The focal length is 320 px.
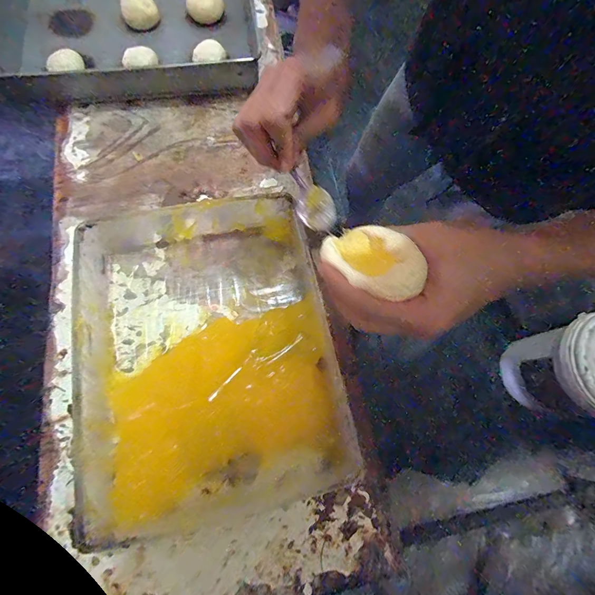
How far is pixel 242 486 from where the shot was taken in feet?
1.228

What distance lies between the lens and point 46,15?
1.895 ft

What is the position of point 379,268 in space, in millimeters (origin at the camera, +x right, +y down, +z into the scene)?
(60, -21, 229)

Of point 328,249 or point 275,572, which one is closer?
point 328,249

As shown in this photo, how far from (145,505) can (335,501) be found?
8.54 inches

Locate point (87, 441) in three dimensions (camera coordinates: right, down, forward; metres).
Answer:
(-0.242, 0.167, 0.365)

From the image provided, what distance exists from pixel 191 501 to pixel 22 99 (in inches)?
25.09

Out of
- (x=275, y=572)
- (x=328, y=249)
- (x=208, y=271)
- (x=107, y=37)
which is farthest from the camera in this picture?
(x=107, y=37)

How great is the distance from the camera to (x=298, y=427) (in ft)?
1.274

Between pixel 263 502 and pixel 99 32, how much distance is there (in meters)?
0.853

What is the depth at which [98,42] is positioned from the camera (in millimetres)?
602

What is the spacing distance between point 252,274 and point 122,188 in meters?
0.254

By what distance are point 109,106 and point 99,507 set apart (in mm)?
589

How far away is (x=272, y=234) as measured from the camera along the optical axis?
0.469 metres

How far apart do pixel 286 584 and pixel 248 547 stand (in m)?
0.054

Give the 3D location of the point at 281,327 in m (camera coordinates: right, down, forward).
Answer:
(-0.021, 0.040, 0.419)

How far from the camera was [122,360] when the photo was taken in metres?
0.406

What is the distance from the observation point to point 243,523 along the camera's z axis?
14.25 inches

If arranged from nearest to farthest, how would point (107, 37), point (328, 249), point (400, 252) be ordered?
point (400, 252)
point (328, 249)
point (107, 37)

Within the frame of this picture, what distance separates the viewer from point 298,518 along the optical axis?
0.364 m

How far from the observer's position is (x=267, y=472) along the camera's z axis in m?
0.378

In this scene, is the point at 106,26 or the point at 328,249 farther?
the point at 106,26

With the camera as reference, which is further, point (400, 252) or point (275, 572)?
point (275, 572)
